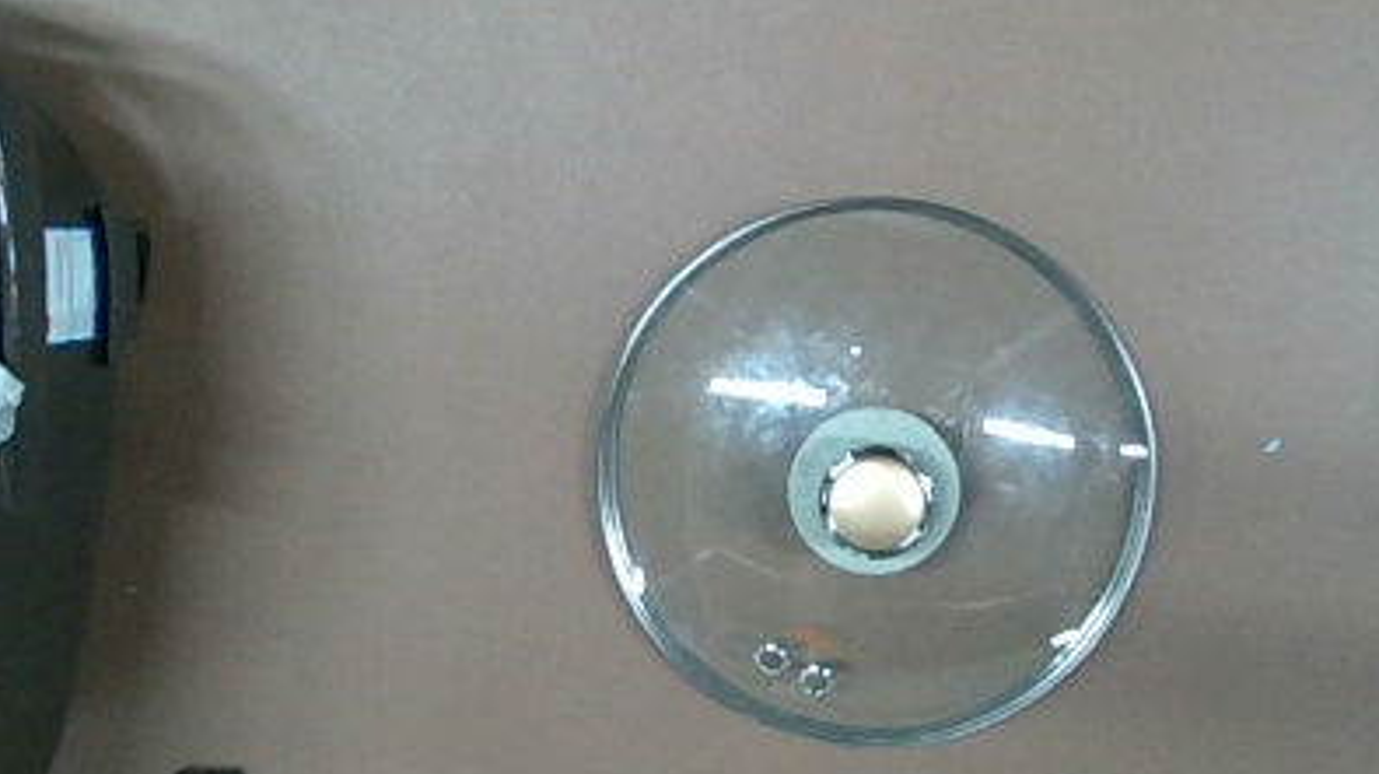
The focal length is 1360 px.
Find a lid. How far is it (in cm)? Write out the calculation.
Location: (876, 432)
Edge pixels: (603, 471), (1153, 471)
Size in the image = 1153 - 603 = 550 px
Physical size ≈ 23.9 cm
Distance = focal length * physical size / size in the image = 1360 * 23.9 / 550 = 59.1 cm
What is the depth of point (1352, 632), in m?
0.588
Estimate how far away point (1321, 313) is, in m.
0.579
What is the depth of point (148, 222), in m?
0.607
